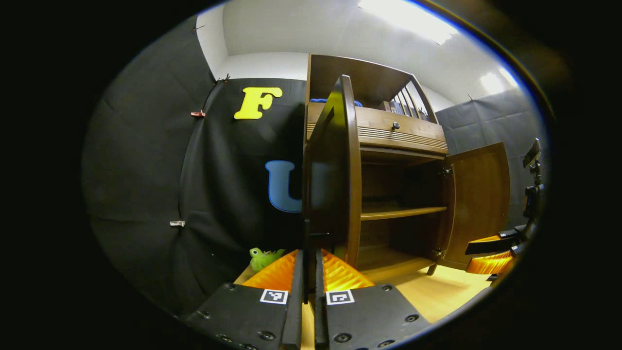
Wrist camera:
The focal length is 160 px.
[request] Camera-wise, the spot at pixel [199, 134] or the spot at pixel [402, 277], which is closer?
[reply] The spot at pixel [402, 277]
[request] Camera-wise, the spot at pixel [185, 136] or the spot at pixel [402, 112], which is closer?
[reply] The spot at pixel [185, 136]
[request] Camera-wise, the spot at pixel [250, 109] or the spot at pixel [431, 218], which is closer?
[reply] The spot at pixel [431, 218]
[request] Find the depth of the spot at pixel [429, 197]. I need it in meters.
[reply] Approx. 0.525 m
